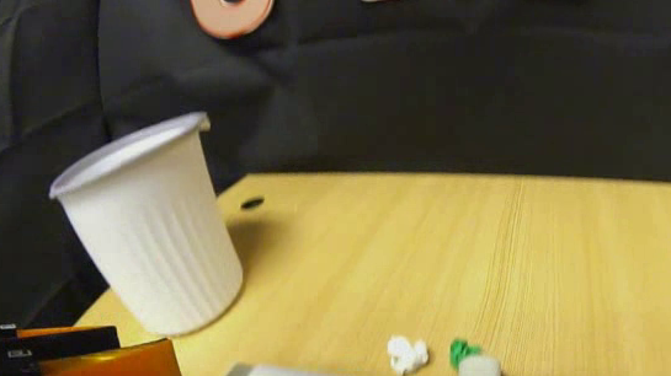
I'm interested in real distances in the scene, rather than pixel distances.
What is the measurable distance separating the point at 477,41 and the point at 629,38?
228mm

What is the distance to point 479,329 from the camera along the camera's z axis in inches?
13.63

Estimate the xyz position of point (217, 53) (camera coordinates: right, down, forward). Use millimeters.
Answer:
(-269, -307, 753)

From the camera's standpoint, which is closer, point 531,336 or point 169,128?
point 531,336

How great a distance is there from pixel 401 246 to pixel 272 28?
0.494m

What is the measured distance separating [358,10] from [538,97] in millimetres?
333

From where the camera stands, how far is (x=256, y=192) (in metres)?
0.861

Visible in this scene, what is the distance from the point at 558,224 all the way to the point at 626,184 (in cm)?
20.2

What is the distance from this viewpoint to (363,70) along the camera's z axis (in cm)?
64.7

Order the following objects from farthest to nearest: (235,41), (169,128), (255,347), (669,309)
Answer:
(235,41)
(169,128)
(255,347)
(669,309)

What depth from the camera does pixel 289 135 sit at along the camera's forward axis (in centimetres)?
79.3

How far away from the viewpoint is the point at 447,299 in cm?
40.6

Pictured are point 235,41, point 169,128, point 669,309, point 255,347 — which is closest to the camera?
point 669,309

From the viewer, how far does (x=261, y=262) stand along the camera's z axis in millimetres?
591

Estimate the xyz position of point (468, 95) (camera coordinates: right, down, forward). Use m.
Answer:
(0.200, -0.172, 0.588)

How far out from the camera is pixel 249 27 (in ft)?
2.237

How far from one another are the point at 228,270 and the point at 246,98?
1.414 ft

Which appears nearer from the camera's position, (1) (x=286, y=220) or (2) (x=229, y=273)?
(2) (x=229, y=273)

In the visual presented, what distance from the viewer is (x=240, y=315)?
477 millimetres

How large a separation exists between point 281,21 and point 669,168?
73.8 centimetres

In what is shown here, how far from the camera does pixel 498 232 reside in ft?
1.665

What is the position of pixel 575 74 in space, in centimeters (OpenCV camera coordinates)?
(33.4, -20.6, 48.4)

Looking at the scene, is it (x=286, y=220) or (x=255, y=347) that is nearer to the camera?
(x=255, y=347)
